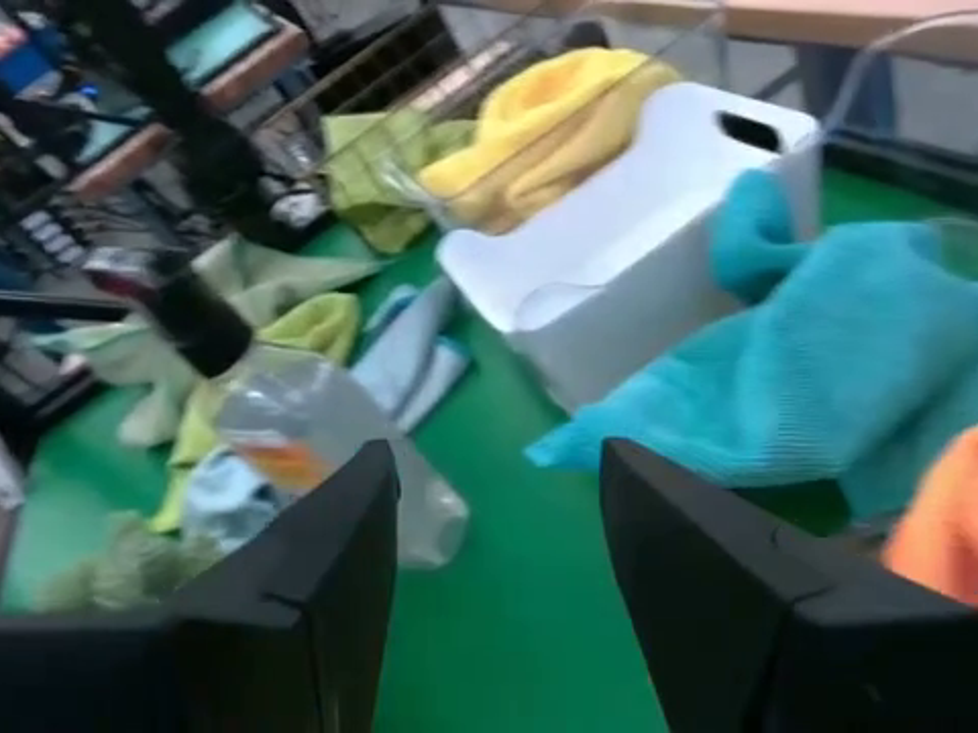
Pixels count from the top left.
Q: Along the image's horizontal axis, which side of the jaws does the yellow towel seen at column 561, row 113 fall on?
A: right
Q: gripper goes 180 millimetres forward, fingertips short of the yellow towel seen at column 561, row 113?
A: yes
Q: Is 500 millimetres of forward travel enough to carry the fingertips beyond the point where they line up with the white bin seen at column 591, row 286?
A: yes
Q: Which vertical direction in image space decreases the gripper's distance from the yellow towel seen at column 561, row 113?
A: up
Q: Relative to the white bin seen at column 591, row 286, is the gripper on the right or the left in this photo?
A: left
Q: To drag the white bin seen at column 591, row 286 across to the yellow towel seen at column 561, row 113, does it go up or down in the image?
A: up
